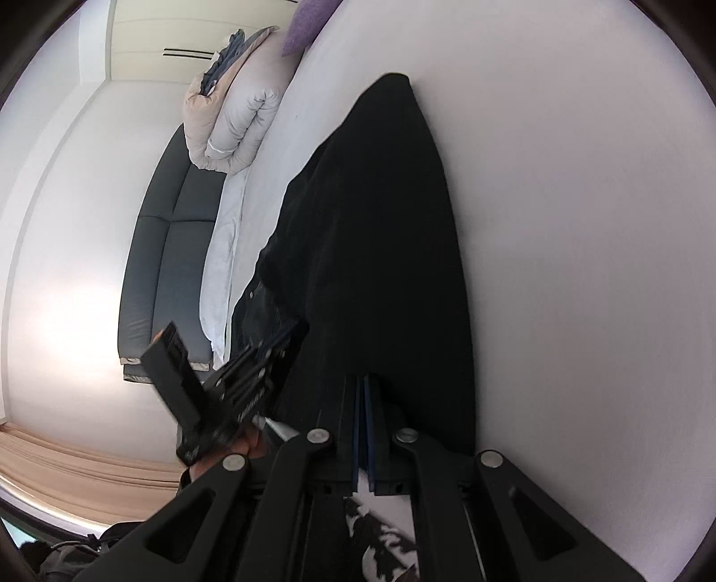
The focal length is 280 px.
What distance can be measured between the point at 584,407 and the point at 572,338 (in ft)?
0.079

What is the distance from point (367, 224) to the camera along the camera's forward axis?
148 mm

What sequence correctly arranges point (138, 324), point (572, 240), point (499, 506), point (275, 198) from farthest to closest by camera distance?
1. point (138, 324)
2. point (275, 198)
3. point (572, 240)
4. point (499, 506)

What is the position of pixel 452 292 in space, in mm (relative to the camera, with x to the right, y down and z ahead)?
(41, -7, 114)

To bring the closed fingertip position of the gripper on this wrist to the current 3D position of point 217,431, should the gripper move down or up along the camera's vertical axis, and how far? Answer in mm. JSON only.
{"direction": "down", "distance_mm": 58}

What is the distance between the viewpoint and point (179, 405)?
0.173 m

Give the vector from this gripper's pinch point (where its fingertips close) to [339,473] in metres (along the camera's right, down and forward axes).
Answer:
(-0.006, 0.010, -0.060)

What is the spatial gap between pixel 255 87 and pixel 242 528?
45.26 inches

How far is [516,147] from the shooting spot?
0.092 metres

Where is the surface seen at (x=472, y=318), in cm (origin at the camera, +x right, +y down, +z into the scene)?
(4.9, 0.4, 11.1)

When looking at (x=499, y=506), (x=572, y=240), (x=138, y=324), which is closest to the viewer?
(x=499, y=506)

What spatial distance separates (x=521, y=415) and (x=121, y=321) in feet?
6.071

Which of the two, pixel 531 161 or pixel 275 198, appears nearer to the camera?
pixel 531 161

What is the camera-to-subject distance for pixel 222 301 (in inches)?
43.72

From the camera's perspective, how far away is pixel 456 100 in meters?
0.119

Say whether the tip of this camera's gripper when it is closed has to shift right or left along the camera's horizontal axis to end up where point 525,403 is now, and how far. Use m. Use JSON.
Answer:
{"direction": "right", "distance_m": 0.061}

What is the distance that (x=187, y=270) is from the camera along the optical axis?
1440 millimetres

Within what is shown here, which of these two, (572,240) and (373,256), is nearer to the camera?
(572,240)

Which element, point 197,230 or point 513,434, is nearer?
point 513,434

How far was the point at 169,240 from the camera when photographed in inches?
55.83

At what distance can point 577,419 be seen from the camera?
0.066 metres

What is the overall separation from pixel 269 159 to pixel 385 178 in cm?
73.9

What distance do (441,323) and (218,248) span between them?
1372 millimetres

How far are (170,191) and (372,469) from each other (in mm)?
2090

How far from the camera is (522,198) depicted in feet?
0.303

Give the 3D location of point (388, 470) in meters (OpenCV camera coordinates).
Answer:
(0.009, 0.046, 0.070)

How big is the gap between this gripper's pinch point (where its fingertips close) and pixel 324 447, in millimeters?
55
